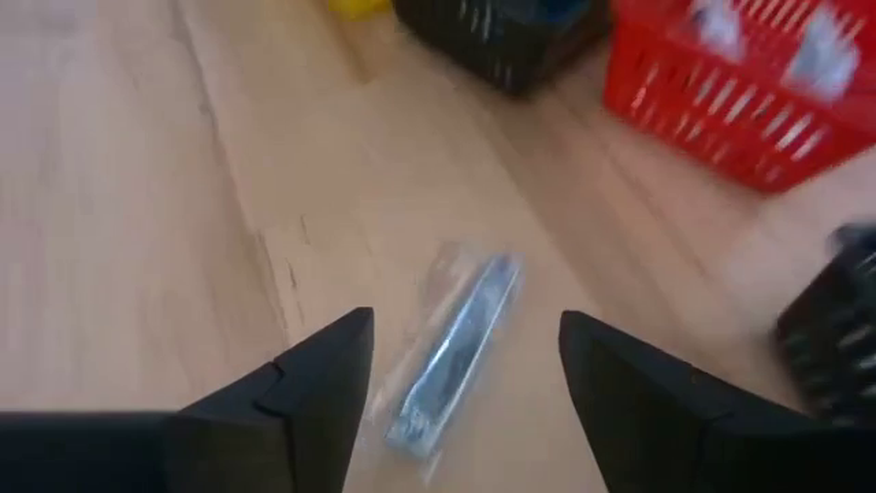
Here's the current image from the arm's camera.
### Q: how far are the fingertips from the grey-blue stick near (452,348), in centimetres? A rough figure will do. Number only.
4

